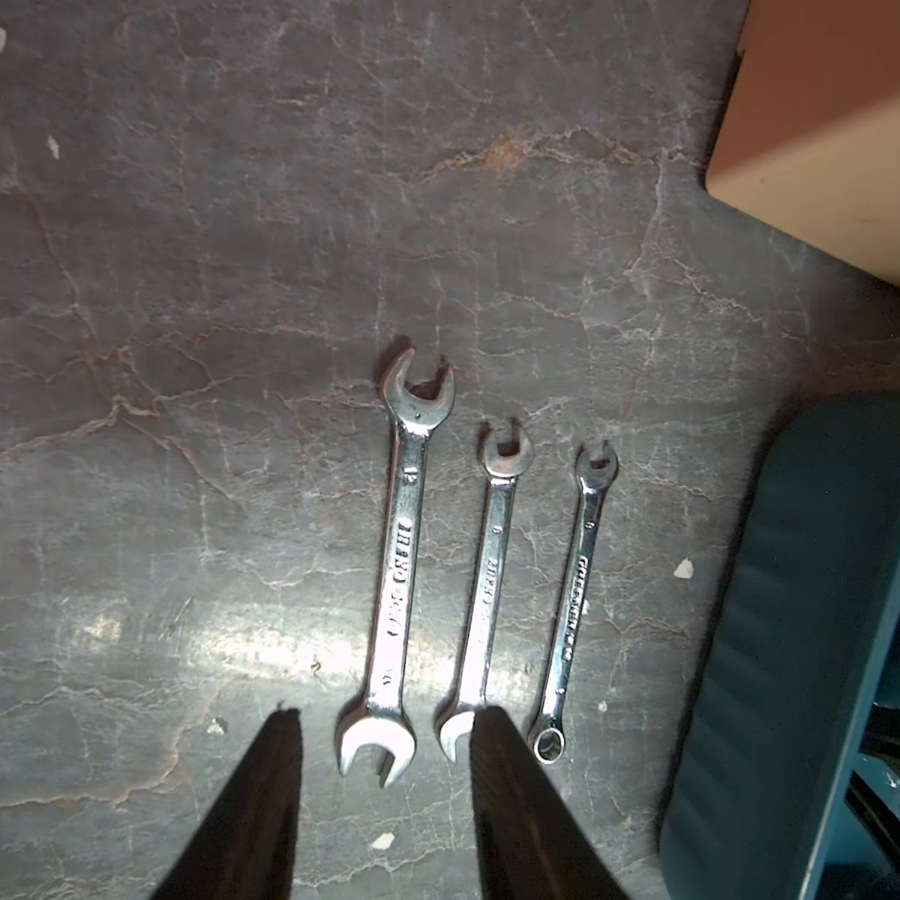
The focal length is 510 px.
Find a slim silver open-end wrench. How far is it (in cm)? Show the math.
Location: (373, 723)
Endpoints: (375, 745), (413, 395)
Apparent span = sqrt((413 - 375)^2 + (745 - 395)^2) = 352 px
Actual span ≈ 12.4 cm
Depth = focal length * actual span / apparent span = 510 * 12.4 / 352 = 18.0 cm
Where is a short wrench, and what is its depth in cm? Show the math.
Location: (504, 466)
Endpoints: (462, 735), (506, 455)
Apparent span = sqrt((506 - 462)^2 + (735 - 455)^2) = 283 px
Actual span ≈ 10.4 cm
Depth = focal length * actual span / apparent span = 510 * 10.4 / 283 = 18.7 cm
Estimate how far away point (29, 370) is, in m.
0.155
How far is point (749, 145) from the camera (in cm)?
17.0
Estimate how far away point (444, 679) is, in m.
0.196
